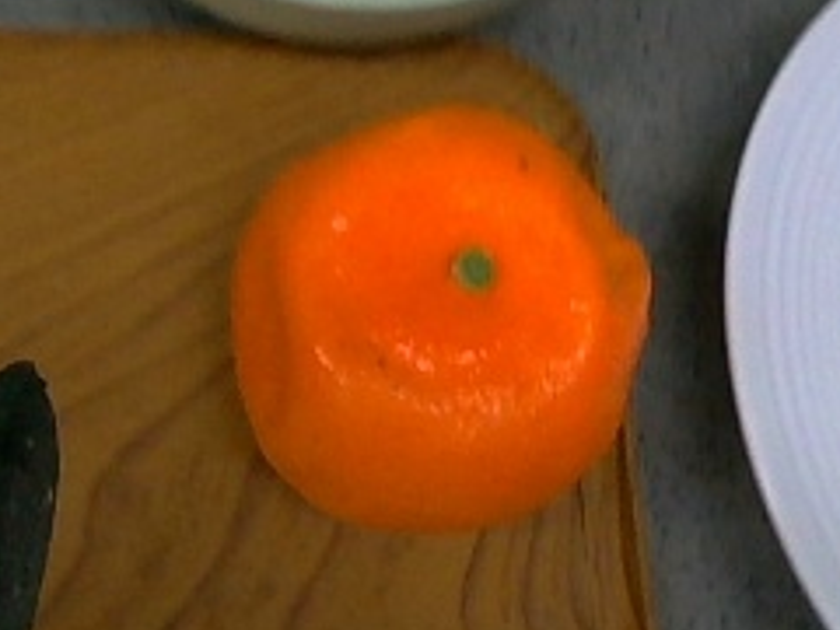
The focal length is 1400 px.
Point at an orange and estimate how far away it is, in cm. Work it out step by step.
Pixel: (442, 288)
Opposite edges: (441, 110), (441, 530)
Size in pixels = 530 − 110 = 420 px
Real size ≈ 6.9 cm
Depth = focal length × real size / size in pixels = 1400 × 6.9 / 420 = 23.0 cm
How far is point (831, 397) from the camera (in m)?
0.268
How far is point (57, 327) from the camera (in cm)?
26.3
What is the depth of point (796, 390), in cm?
26.5
